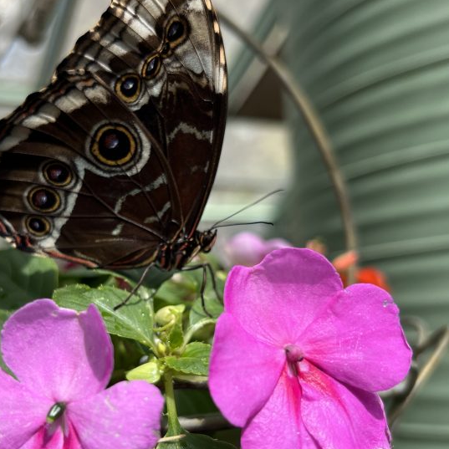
[request] Guess how far the green leaf located at (112, 309) is from the lens. [m]
[reply] 0.216 m
